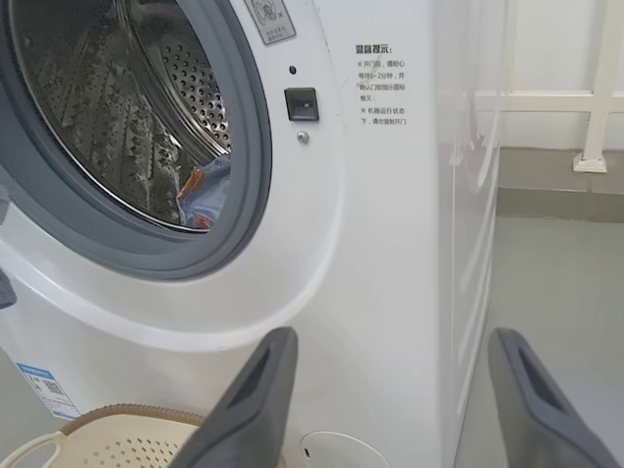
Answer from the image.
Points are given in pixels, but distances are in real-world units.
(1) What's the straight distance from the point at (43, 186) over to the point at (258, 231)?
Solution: around 9.9 inches
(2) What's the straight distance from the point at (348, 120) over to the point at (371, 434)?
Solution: around 12.0 inches
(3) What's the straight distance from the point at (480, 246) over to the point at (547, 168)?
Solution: around 24.0 inches
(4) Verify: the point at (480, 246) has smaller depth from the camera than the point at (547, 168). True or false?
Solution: true
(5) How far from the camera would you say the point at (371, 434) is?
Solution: around 17.7 inches
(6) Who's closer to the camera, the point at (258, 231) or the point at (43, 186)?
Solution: the point at (258, 231)
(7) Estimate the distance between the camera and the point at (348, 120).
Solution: around 11.7 inches
